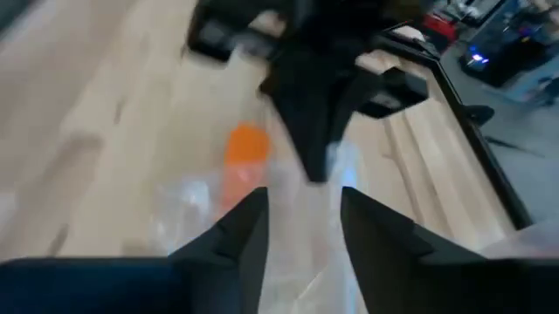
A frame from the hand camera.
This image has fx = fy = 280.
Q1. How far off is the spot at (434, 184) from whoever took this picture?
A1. About 16.9 in from the camera.

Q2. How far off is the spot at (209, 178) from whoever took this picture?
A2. About 12.0 in from the camera.

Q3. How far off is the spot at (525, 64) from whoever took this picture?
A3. About 103.6 in from the camera.

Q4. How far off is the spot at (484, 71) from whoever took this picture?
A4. About 110.3 in from the camera.

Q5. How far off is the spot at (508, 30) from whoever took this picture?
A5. About 105.2 in from the camera.

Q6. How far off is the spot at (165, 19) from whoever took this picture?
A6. About 17.2 in from the camera.

